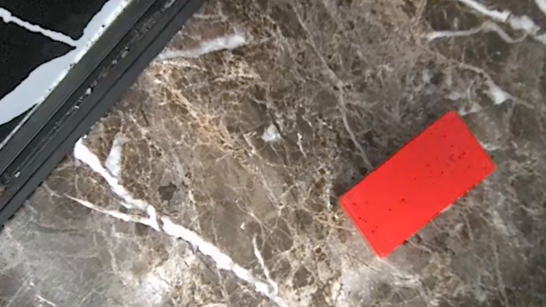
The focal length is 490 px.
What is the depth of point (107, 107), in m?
0.243
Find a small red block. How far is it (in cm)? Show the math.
Pixel: (444, 162)
Edge pixels: (359, 229), (474, 138)
Apparent size = sqrt((474 - 359)^2 + (229 - 138)^2) = 147 px
Physical size ≈ 5.7 cm
Depth = focal length * physical size / apparent size = 490 * 5.7 / 147 = 19.0 cm
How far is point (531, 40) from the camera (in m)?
0.227
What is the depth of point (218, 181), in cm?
23.4
